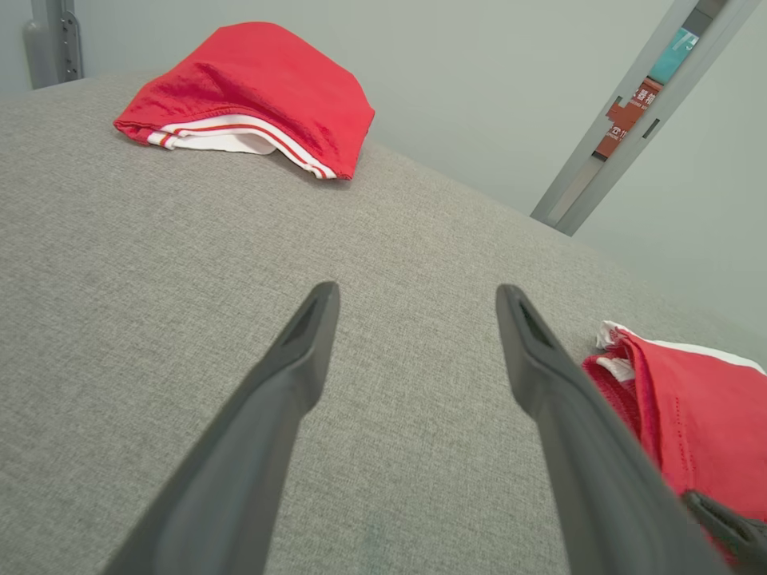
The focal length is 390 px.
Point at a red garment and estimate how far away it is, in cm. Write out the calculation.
Location: (255, 97)
Edge pixels: (163, 75), (373, 115)
Span in the image = sqrt((373 - 163)^2 + (115 - 75)^2) = 214 px
True span: about 17.3 cm
Distance from the camera = focal length * true span / span in the image = 390 * 17.3 / 214 = 31.5 cm
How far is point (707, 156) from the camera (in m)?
0.645
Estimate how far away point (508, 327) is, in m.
0.093
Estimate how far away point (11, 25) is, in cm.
57.4
